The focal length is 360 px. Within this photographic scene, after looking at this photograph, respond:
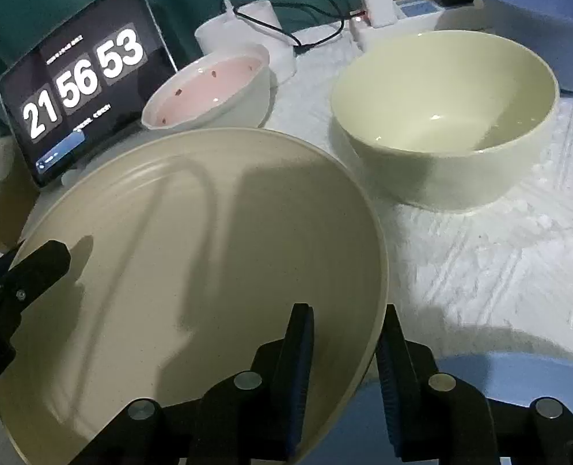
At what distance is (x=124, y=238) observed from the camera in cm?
18.9

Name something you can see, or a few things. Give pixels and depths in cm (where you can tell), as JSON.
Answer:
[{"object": "large blue bowl", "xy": [572, 18]}, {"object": "pale yellow-green bowl", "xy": [445, 133], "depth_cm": 21.4}]

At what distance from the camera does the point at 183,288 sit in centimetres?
16.7

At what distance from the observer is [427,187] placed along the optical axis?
0.149 metres

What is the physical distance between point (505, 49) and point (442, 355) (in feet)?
0.567

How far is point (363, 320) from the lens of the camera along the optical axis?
0.114 meters

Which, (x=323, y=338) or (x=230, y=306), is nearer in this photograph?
(x=323, y=338)

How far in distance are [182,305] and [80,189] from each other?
0.320ft

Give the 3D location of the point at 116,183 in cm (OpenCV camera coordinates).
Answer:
(-10.3, -2.8, 19.4)

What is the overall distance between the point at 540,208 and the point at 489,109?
0.241 ft

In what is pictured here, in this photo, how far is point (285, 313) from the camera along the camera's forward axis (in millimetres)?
143

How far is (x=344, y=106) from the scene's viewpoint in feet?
0.579

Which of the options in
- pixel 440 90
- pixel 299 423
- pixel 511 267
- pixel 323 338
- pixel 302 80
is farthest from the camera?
pixel 302 80

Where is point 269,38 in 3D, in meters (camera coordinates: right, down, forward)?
(-0.025, -0.205, 0.338)

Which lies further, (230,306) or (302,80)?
(302,80)

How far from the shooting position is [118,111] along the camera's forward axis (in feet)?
1.236

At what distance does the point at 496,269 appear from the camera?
153 millimetres

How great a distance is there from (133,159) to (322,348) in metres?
0.153
